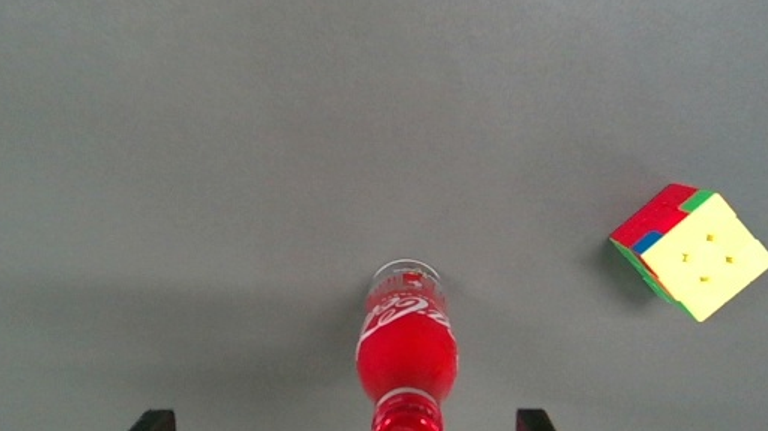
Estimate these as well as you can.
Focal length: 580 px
Question: Could you check if the puzzle cube near (693, 252) is to the left or right of the bottle in this image?
Answer: right

Question: As seen in the frame, should the bottle be carried up or down to reach the puzzle cube near (693, 252)?
Answer: up

